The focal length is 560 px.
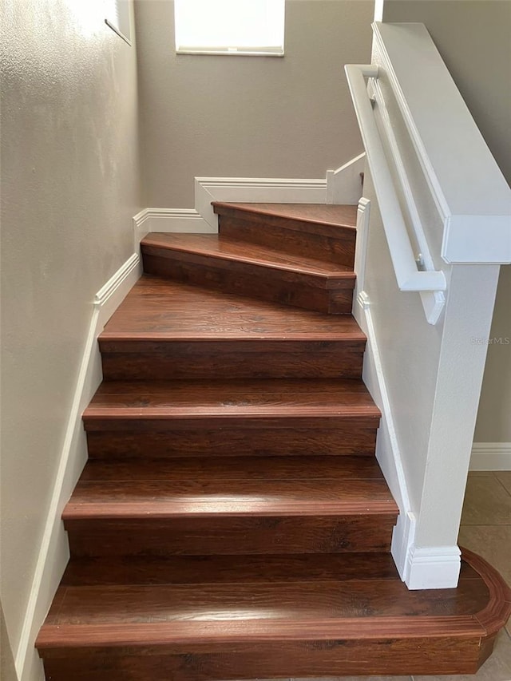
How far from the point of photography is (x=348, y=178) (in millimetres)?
3162

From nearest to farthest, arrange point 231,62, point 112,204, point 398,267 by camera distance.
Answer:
1. point 398,267
2. point 112,204
3. point 231,62

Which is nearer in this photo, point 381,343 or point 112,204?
point 381,343

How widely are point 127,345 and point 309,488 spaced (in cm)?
84

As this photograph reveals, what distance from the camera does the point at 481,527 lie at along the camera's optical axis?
2.07 m

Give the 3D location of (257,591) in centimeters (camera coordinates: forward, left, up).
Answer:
(159, -1, -71)

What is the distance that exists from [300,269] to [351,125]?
3.89ft

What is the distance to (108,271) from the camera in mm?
2258

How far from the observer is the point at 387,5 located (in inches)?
69.2

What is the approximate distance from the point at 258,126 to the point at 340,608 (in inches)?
97.6

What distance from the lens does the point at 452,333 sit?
1386 mm

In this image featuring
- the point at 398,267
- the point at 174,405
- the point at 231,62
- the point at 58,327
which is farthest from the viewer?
the point at 231,62

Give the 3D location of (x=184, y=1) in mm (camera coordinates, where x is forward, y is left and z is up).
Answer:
(3000, 381, 1811)

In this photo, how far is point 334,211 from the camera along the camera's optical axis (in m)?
2.90

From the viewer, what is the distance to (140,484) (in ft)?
5.92

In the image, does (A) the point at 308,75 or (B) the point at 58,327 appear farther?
(A) the point at 308,75

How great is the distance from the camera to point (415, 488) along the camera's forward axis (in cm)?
162

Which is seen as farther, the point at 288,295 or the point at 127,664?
the point at 288,295

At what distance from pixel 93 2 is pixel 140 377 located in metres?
1.35

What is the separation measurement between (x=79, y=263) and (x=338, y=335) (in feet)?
3.16

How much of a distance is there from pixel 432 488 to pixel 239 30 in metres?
2.63

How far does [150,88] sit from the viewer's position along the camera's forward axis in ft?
9.88

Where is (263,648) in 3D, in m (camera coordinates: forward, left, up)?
(1.47, -0.02, -0.81)
